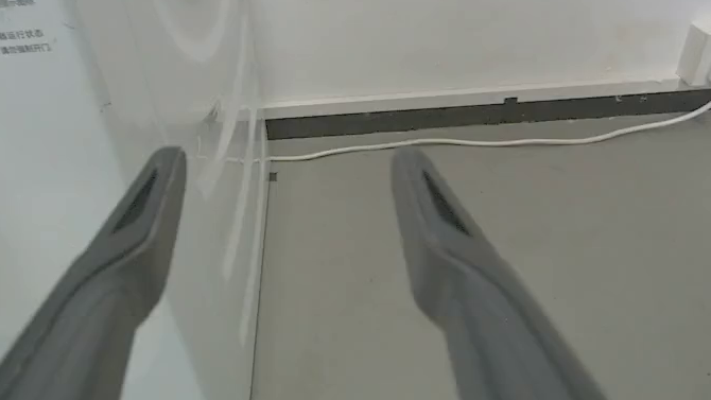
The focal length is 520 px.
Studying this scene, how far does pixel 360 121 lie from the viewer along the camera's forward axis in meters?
0.86

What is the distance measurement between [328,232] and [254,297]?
0.526 ft

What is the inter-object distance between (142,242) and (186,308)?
28.0 cm

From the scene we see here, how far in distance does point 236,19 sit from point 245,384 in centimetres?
40.0

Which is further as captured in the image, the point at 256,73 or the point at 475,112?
the point at 475,112

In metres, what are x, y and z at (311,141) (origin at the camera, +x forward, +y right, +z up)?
(0.869, -0.076, 0.100)

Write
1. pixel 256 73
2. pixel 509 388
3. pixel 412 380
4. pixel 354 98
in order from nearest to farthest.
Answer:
pixel 509 388 → pixel 412 380 → pixel 256 73 → pixel 354 98

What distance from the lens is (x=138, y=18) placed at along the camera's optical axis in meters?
0.25

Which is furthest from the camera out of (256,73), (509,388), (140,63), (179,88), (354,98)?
(354,98)

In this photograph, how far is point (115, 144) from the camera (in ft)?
0.76

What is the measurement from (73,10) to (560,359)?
0.20m

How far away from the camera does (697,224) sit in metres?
0.74

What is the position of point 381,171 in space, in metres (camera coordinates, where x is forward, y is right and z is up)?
(0.822, 0.037, 0.047)

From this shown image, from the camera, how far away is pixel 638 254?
709mm

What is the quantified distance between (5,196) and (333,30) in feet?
1.94

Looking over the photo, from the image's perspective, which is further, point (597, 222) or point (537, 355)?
point (597, 222)

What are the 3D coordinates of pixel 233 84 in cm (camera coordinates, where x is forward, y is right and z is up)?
(54.0, -13.2, 12.6)

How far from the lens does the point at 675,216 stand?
753 mm

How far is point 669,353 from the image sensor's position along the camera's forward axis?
615 millimetres

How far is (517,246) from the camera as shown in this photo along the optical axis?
717 mm

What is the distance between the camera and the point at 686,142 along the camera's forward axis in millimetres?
861

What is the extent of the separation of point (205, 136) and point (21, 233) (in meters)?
0.17
